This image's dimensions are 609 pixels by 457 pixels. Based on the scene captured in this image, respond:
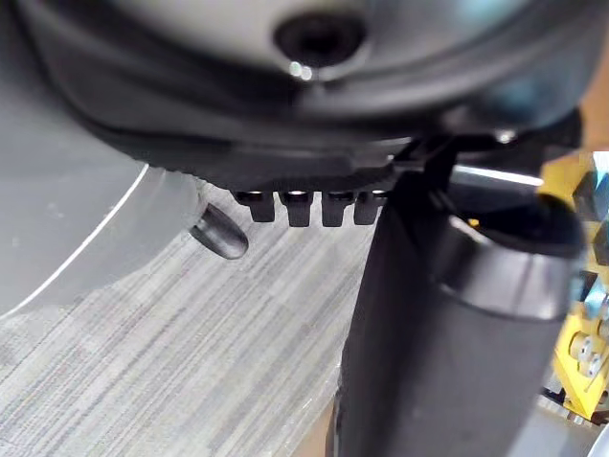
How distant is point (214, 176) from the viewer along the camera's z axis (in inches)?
3.13

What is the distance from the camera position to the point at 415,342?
0.05m

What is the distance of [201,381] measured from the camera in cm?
62.5

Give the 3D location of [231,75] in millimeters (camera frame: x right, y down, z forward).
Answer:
(-11, -22, 44)

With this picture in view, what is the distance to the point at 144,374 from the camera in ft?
1.90

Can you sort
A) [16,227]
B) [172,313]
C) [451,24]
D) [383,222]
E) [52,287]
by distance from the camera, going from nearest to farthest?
[451,24]
[383,222]
[16,227]
[52,287]
[172,313]

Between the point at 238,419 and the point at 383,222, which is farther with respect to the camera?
the point at 238,419

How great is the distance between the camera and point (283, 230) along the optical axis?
660 mm

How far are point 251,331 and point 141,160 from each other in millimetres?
647

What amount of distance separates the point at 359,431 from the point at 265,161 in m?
0.06

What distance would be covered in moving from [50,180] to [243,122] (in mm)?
62

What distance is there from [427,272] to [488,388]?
0.068ft

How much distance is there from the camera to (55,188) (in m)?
0.08

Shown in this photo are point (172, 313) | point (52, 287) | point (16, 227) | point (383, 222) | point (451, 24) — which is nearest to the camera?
point (451, 24)

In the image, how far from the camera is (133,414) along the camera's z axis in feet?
1.90

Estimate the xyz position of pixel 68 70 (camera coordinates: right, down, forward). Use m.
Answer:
(-0.036, -0.024, 0.046)

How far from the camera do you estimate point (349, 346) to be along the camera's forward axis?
0.07 meters

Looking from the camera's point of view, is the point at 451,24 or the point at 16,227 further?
the point at 16,227

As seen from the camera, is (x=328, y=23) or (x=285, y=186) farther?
(x=285, y=186)

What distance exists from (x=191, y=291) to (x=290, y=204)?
539mm

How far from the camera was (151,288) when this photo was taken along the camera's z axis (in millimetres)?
570

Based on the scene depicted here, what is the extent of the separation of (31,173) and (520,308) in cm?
10.5

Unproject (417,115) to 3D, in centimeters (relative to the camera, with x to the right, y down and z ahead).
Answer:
(1.8, -1.8, 4.6)
